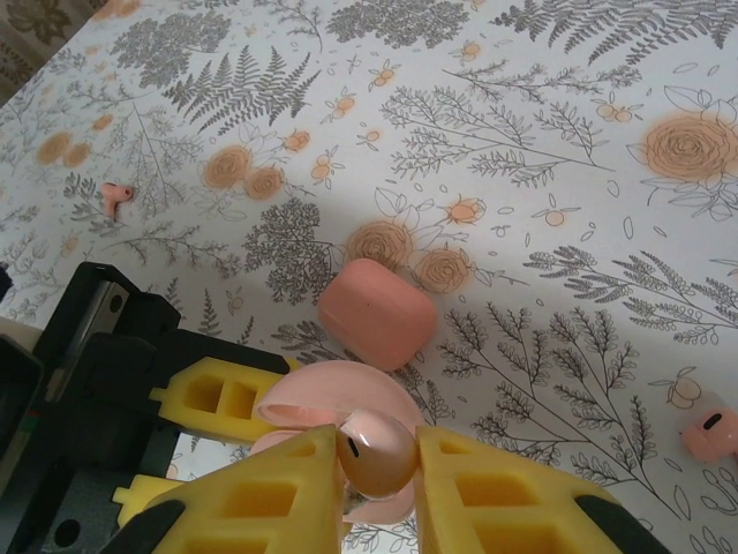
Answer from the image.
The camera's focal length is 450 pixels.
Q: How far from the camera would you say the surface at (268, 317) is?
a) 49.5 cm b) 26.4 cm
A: b) 26.4 cm
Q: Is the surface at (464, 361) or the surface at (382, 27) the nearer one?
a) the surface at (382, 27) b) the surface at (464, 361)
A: b) the surface at (464, 361)
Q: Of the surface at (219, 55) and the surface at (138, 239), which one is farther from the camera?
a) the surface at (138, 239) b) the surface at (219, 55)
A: b) the surface at (219, 55)
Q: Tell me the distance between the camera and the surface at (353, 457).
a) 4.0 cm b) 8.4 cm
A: b) 8.4 cm
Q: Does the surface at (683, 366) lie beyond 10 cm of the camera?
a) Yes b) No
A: a) Yes
